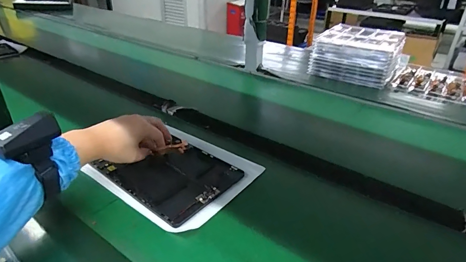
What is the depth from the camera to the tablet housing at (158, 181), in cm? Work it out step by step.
Edges: (91, 164), (243, 175)
Real size across the view ≈ 25.2 cm
Apparent size = sqrt((243 - 91)^2 + (175 - 164)^2) = 152 px
Focal length ≈ 310 px
Depth = focal length * real size / apparent size = 310 * 25.2 / 152 = 51.4 cm
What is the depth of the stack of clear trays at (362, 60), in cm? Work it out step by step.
Edges: (311, 46), (398, 62)
Real size across the view ≈ 27.8 cm
Apparent size = sqrt((398 - 311)^2 + (62 - 46)^2) = 88 px
Depth = focal length * real size / apparent size = 310 * 27.8 / 88 = 97.9 cm
